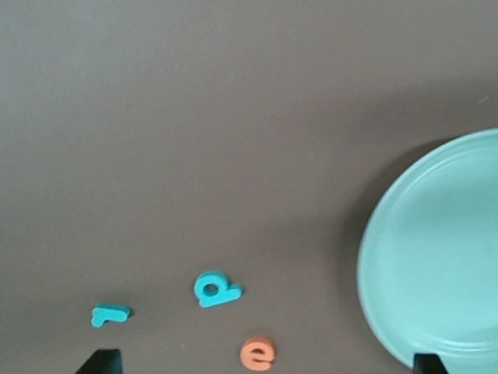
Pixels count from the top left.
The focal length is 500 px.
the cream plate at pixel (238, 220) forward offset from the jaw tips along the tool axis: No cream plate in this image
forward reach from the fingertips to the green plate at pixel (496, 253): 8in
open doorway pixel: No open doorway in this image
